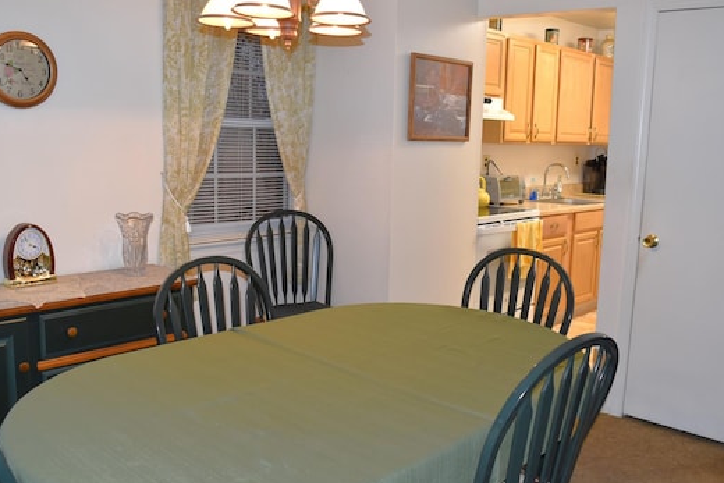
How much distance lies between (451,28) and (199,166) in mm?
1632

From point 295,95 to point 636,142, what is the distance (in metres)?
1.92

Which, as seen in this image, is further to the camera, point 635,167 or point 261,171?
point 261,171

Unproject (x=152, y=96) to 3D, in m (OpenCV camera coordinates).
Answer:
(-1.05, -0.73, 3.44)

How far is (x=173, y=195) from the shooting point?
3550 millimetres

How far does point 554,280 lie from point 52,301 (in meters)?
3.64

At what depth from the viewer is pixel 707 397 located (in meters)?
3.33

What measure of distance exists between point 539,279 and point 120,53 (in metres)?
3.18

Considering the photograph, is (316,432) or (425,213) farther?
(425,213)

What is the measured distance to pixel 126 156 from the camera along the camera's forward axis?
3378 millimetres

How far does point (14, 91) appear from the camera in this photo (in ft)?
9.61

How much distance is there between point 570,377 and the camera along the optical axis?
1558 millimetres

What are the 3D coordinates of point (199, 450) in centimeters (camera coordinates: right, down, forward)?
(-36, 46, 149)

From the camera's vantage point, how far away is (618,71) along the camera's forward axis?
3.50 metres

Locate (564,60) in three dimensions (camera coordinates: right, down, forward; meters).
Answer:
(1.67, -1.49, 5.63)

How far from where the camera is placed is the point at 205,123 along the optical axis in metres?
3.67

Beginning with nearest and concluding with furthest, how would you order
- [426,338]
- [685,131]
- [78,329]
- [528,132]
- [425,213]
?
[426,338]
[78,329]
[685,131]
[425,213]
[528,132]

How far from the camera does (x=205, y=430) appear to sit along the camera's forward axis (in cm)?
158

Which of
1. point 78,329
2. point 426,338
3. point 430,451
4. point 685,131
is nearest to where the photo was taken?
point 430,451

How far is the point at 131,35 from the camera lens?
333 cm

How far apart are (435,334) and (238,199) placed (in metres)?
2.05

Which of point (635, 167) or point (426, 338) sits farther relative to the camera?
point (635, 167)

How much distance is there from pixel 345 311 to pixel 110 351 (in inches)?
42.5
